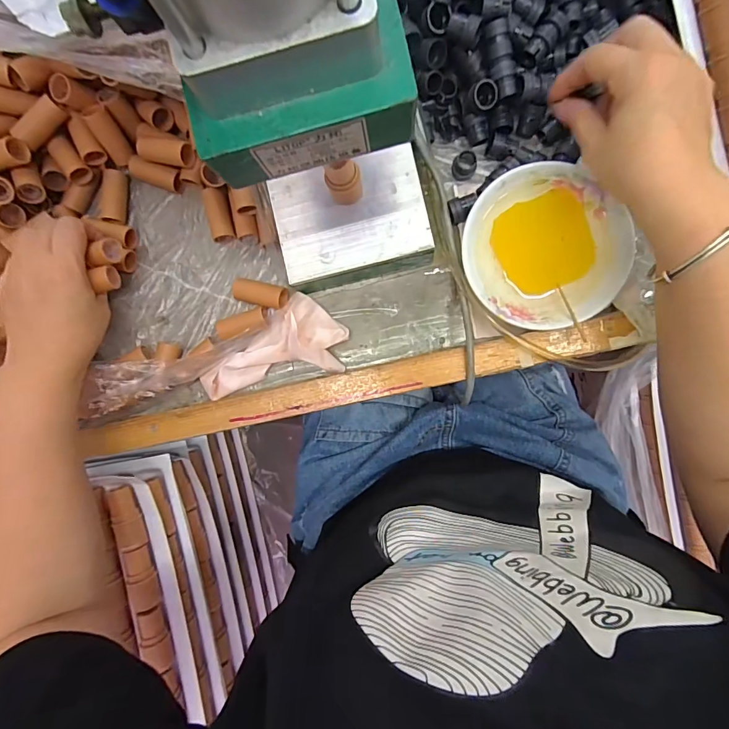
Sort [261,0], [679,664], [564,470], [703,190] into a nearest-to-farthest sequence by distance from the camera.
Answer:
[261,0]
[679,664]
[703,190]
[564,470]

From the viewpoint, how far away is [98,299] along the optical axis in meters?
0.366

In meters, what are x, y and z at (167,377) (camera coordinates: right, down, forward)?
(-0.178, 0.011, 0.386)

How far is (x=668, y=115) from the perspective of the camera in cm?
24.8

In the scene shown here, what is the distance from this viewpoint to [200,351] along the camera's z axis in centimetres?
37.7

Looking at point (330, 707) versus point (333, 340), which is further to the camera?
point (333, 340)

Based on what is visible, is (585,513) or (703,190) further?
(585,513)

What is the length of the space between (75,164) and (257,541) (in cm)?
50.0

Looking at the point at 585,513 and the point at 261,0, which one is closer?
the point at 261,0

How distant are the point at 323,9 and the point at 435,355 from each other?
0.262 metres

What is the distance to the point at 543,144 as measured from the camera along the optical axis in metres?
0.377

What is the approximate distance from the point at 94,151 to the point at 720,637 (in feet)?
1.761

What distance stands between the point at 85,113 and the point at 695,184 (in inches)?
18.06

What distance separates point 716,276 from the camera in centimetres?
26.0

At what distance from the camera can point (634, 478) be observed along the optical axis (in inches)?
23.37

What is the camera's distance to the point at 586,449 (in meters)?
0.447

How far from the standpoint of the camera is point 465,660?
200mm

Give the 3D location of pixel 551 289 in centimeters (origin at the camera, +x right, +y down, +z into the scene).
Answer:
(15.7, -6.3, 36.0)

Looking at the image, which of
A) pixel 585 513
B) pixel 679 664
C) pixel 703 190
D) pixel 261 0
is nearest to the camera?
pixel 261 0

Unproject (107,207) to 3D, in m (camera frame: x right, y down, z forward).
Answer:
(-0.240, -0.147, 0.399)

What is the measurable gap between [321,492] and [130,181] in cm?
36.7

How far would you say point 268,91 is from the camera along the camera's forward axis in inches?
6.62

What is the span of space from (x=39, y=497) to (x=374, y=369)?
0.267 m
